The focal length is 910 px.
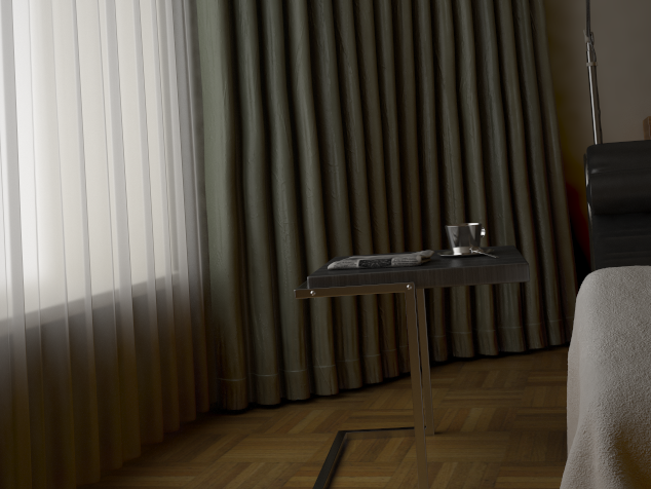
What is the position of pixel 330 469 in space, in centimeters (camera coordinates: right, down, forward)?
(2, 56, 237)

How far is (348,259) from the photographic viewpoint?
2.31 m

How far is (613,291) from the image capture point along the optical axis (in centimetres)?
176

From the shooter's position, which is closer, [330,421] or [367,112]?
[330,421]

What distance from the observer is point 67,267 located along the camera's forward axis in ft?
7.65

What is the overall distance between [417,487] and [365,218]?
121 cm

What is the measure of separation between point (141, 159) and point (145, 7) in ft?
1.55

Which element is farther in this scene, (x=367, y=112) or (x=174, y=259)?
(x=367, y=112)

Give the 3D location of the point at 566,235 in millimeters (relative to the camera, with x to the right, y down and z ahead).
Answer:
(984, -33, 3680)

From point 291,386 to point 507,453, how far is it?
3.02 ft

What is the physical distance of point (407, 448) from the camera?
2551 millimetres

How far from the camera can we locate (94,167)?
2428 millimetres

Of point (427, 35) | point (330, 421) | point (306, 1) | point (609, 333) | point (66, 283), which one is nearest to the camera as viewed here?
point (609, 333)

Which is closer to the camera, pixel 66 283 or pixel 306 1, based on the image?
pixel 66 283

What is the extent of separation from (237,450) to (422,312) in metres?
0.65

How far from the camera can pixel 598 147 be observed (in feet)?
9.65

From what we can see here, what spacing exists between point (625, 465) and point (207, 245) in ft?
6.19

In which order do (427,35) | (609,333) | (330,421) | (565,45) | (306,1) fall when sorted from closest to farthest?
(609,333)
(330,421)
(306,1)
(427,35)
(565,45)

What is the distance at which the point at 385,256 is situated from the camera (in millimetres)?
2313

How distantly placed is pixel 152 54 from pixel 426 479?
4.76ft

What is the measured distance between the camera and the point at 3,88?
205 centimetres

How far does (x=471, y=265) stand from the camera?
211 centimetres

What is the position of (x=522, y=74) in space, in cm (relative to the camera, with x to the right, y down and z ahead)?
(80, -69, 362)
